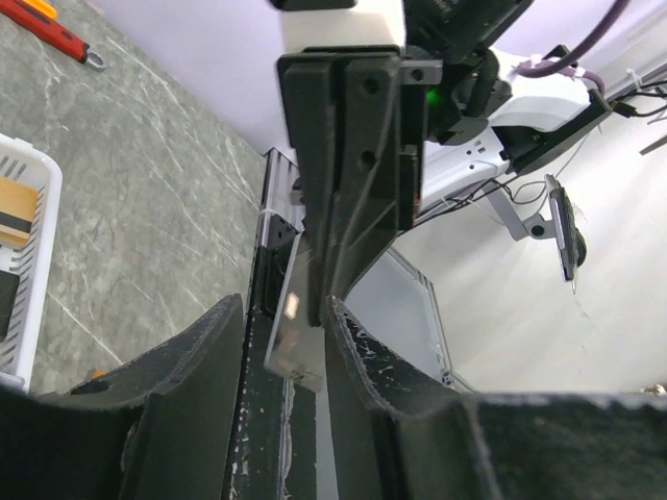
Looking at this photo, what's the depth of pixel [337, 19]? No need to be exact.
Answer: 0.21 m
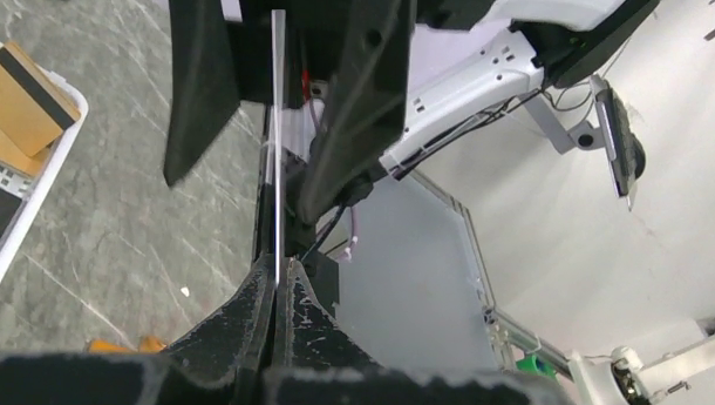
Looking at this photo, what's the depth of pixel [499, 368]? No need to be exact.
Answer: 0.88 m
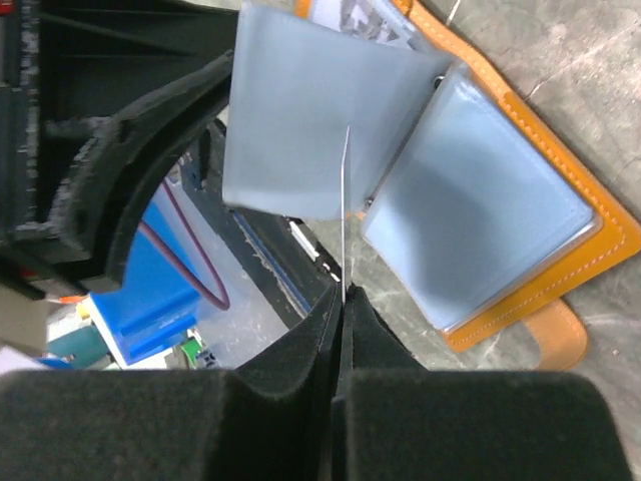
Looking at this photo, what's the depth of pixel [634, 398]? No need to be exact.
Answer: 0.14 m
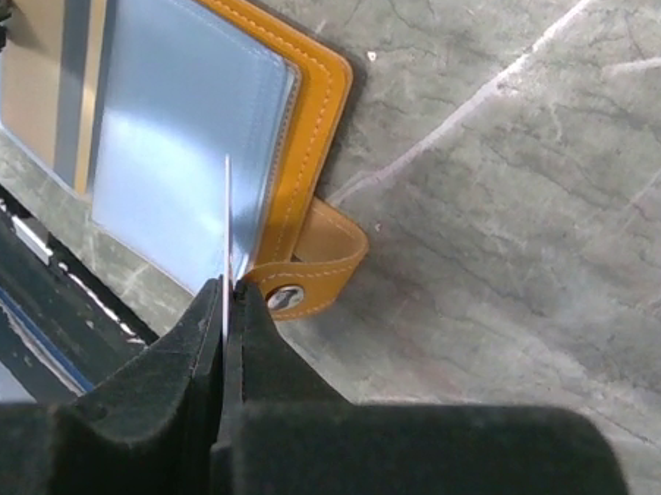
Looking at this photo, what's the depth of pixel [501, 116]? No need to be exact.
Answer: 0.14 m
